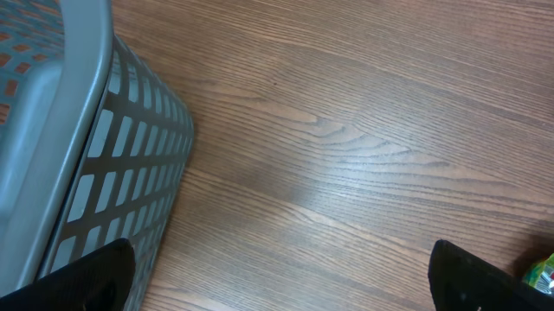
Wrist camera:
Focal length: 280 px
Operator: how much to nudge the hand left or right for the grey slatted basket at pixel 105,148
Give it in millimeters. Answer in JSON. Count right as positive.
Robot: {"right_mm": -102}
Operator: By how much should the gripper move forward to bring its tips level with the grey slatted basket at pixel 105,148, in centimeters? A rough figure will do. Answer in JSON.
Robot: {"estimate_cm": 8}
